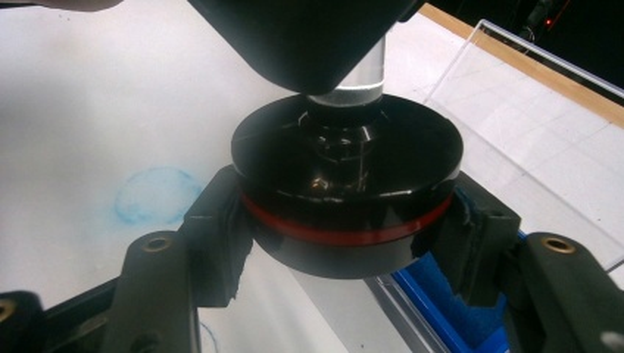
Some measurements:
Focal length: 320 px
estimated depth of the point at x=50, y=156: 20.3 cm
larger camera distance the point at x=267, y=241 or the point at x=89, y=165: the point at x=89, y=165
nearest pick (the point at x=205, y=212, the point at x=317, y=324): the point at x=205, y=212
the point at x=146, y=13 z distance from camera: 34.9 cm
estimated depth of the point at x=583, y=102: 16.2 cm
